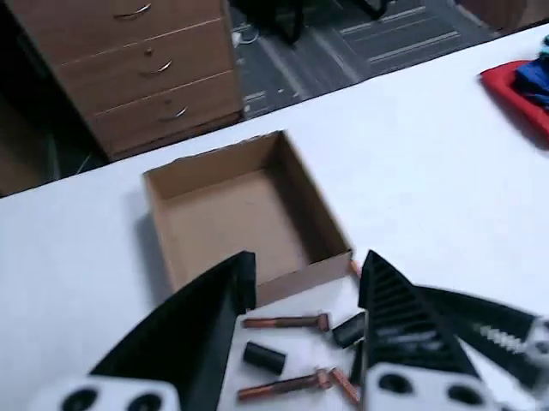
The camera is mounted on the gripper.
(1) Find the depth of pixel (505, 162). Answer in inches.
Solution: Depth: 16.7 inches.
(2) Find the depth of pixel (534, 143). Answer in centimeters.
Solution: 43.6 centimeters, roughly.
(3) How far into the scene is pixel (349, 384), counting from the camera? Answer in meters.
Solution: 0.305 meters from the camera.
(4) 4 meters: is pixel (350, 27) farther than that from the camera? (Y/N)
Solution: N
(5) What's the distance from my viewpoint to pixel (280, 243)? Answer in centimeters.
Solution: 38.1 centimeters, roughly.
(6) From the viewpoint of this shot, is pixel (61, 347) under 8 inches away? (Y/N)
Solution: N
